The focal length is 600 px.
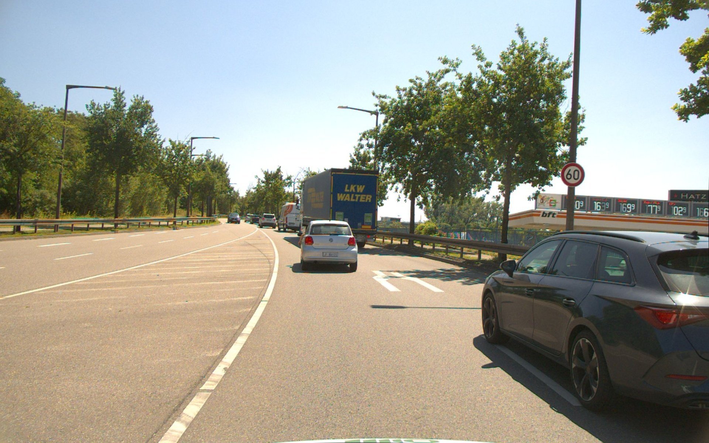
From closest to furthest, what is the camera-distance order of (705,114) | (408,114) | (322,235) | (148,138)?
(705,114) < (322,235) < (408,114) < (148,138)

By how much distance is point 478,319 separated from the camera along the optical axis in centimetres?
947

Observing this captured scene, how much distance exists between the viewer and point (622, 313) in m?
4.55

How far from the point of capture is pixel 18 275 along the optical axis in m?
14.5

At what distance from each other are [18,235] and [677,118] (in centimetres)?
3028

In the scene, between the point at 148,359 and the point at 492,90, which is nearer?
the point at 148,359

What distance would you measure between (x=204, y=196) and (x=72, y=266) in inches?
1951

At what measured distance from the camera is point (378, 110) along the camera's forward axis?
33.5m

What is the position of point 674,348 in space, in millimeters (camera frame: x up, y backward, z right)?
(-840, -4031, 2121)

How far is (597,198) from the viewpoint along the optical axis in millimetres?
39487

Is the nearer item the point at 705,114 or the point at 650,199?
the point at 705,114

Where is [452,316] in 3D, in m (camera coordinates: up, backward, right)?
(-1.54, -9.78, 1.52)

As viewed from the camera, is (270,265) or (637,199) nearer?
(270,265)

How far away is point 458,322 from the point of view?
9.24 meters

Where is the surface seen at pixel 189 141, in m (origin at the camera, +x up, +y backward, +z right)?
(6.85, -56.01, -16.07)

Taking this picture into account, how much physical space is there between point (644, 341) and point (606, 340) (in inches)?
20.7

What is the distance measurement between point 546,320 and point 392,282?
8874 millimetres

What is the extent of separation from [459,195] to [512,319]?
2351 cm

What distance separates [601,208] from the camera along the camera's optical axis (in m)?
39.5

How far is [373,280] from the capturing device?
15351 mm

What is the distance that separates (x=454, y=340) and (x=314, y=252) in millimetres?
9604

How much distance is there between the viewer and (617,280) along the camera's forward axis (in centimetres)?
496

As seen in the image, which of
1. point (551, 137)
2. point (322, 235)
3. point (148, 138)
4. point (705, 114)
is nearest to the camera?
point (705, 114)
